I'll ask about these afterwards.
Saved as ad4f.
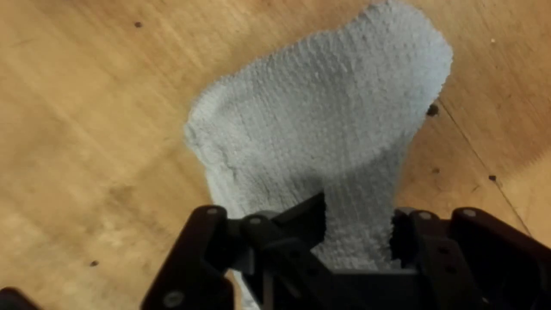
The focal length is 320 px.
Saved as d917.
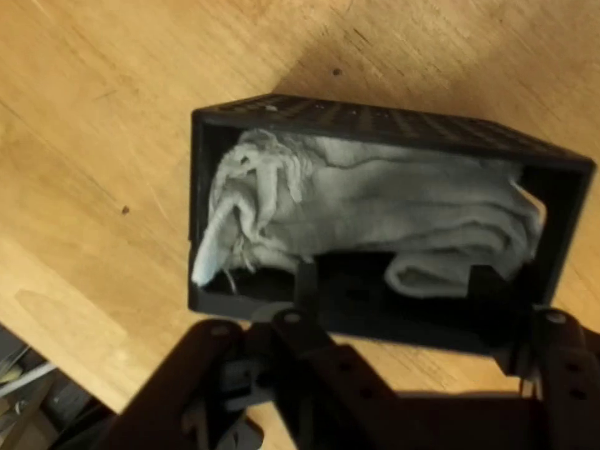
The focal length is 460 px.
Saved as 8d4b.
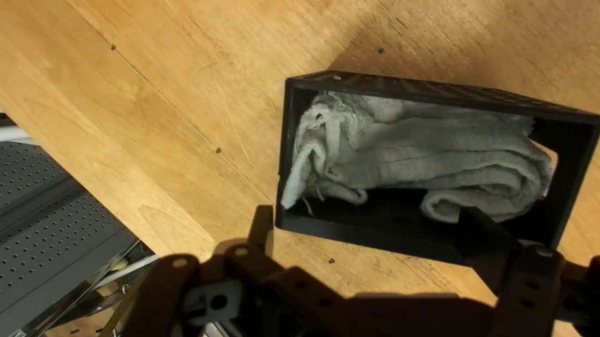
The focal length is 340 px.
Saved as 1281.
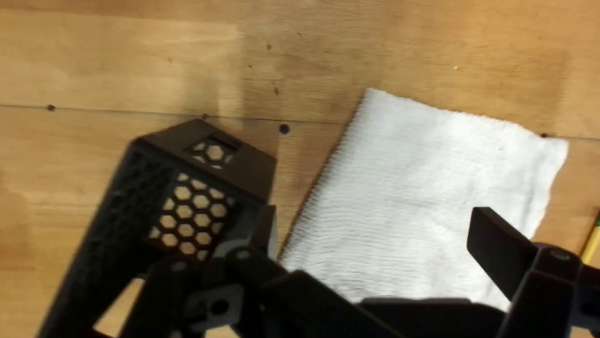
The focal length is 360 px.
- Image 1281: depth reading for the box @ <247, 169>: 23.6 centimetres.
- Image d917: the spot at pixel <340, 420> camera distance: 8.3 centimetres.
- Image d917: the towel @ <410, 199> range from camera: 20.0 centimetres.
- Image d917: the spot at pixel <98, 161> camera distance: 31.3 centimetres.
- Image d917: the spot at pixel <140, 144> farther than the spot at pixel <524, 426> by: 21.9 centimetres.
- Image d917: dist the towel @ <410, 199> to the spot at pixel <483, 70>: 11.4 centimetres.
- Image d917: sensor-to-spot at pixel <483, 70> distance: 26.2 centimetres.
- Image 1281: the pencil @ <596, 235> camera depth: 34.6 centimetres.
